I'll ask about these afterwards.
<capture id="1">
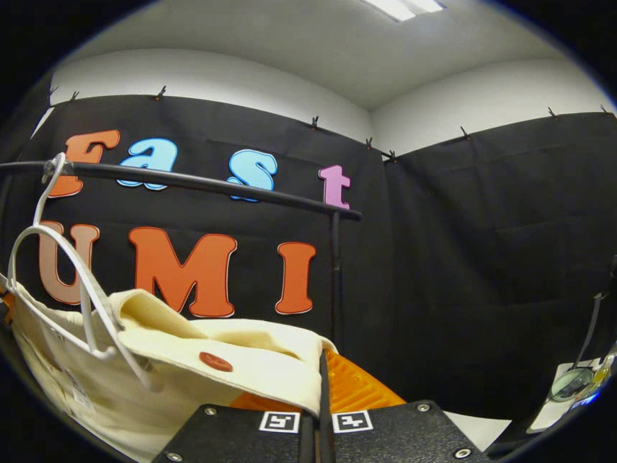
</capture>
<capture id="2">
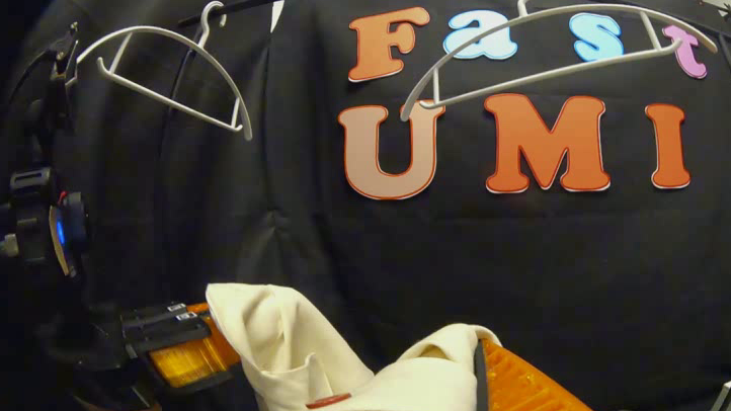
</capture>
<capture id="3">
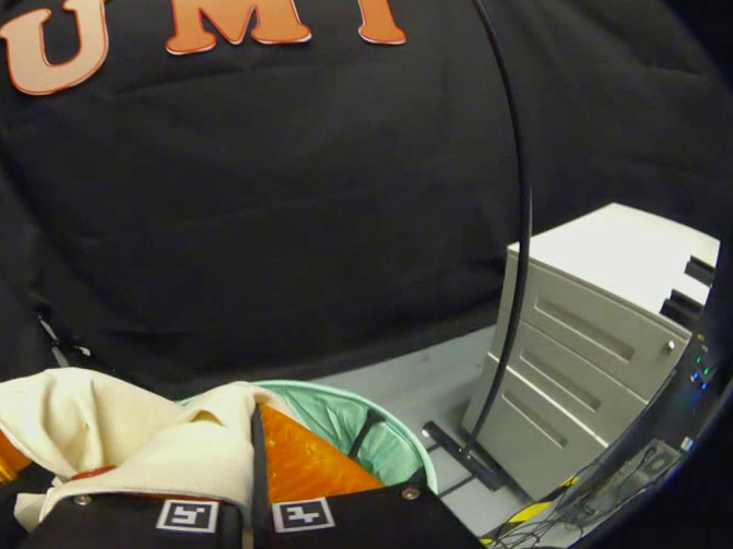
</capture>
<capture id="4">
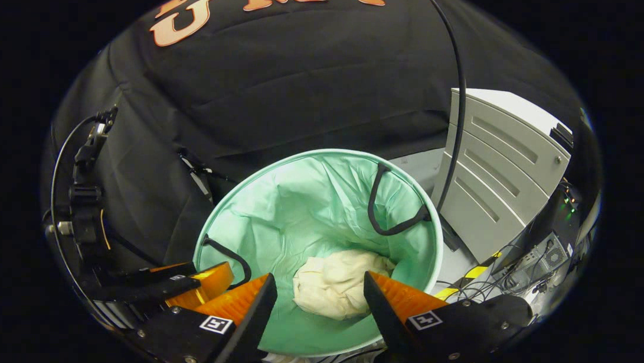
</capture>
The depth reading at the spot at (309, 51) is 58.1 centimeters.
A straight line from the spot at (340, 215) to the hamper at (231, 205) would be 24.0 centimeters long.
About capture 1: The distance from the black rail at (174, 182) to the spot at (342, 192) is 97.7 centimeters.
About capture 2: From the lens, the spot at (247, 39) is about 102.9 centimeters away.
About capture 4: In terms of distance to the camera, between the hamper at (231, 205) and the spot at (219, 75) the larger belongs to the spot at (219, 75).
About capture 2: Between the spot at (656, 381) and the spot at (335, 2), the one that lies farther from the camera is the spot at (335, 2).
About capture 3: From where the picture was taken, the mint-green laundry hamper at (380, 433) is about 38.3 centimeters away.
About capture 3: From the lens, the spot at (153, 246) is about 70.3 centimeters away.
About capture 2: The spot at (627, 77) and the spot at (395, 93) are 77.3 centimeters apart.
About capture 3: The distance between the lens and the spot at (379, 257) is 95.4 centimeters.
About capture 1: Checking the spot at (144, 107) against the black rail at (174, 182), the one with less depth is the black rail at (174, 182).
